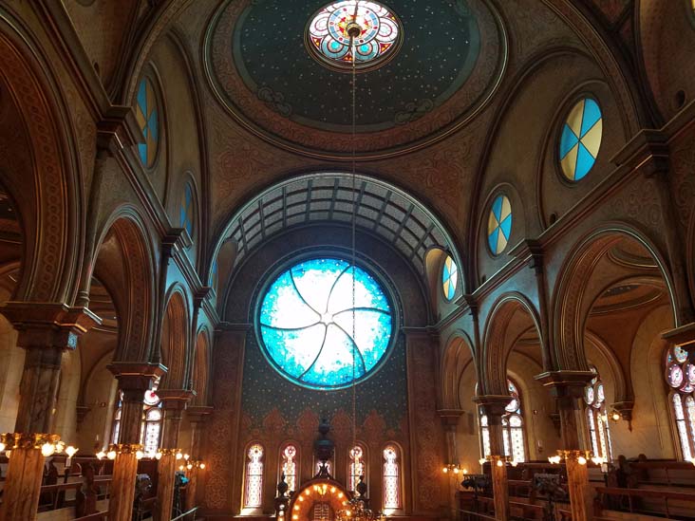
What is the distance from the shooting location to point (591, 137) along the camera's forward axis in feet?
40.7

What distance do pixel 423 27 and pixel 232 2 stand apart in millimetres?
5358

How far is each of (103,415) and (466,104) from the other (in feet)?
61.2

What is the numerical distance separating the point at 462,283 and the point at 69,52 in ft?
45.9

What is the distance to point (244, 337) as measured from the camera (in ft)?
74.1

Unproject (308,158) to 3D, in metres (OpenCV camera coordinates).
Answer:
(-1.31, -3.38, 18.81)

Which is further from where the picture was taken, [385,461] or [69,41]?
[385,461]

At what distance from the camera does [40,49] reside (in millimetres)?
7051

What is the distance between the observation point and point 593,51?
1108cm

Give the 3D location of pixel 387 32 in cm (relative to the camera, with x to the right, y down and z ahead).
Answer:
(116, -657, 1630)

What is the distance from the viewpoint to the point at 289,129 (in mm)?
18078

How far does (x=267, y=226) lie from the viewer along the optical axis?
2323 centimetres

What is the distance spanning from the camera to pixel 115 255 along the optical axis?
12.1m

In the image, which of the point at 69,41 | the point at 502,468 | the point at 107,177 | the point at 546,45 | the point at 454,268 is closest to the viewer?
the point at 69,41

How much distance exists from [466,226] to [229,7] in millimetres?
9825

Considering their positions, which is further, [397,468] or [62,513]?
[397,468]

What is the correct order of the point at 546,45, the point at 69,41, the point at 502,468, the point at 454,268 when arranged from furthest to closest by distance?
1. the point at 454,268
2. the point at 502,468
3. the point at 546,45
4. the point at 69,41

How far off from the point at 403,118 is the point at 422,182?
2341mm

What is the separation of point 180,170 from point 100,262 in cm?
356

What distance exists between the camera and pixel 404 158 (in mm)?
18688

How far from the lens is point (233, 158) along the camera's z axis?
17.8 metres

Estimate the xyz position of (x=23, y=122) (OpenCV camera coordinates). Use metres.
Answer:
(-4.42, -1.88, 7.71)

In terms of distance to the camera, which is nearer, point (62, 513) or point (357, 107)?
point (62, 513)
